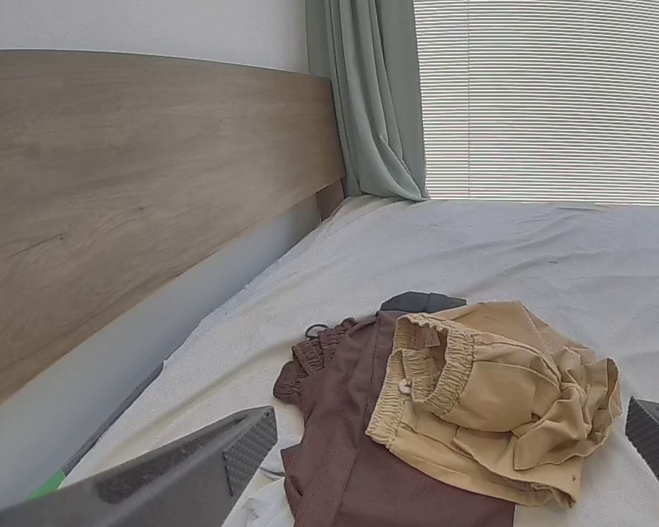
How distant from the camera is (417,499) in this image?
1.039 feet

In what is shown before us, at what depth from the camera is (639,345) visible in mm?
456

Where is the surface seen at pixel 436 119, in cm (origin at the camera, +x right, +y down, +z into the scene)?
(40.0, -56.9, 136.1)

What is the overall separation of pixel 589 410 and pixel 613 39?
1.482m

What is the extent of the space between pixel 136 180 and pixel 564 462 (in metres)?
0.709

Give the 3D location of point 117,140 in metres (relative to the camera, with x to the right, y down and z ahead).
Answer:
(-0.343, -0.180, 0.563)

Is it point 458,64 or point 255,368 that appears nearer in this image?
point 255,368

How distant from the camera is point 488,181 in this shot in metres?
1.391

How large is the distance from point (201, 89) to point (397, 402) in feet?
2.288

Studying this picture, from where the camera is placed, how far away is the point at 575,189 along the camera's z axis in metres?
1.294

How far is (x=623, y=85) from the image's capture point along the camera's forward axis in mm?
1073

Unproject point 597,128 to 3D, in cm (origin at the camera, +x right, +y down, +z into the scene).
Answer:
(104.8, -54.0, 117.3)

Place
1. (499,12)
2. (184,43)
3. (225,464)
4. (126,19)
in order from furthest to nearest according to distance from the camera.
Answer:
(499,12)
(184,43)
(126,19)
(225,464)

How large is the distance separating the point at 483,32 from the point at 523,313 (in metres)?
1.232

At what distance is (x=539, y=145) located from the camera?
50.28 inches

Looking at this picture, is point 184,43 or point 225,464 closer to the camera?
point 225,464

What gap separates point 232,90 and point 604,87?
53.32 inches

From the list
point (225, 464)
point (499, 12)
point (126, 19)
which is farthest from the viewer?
point (499, 12)

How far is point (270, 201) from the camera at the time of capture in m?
1.004

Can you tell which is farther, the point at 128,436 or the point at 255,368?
the point at 255,368

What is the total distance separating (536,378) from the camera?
356 mm

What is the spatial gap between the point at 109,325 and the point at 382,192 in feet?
3.434

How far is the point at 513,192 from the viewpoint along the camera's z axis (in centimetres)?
137.8
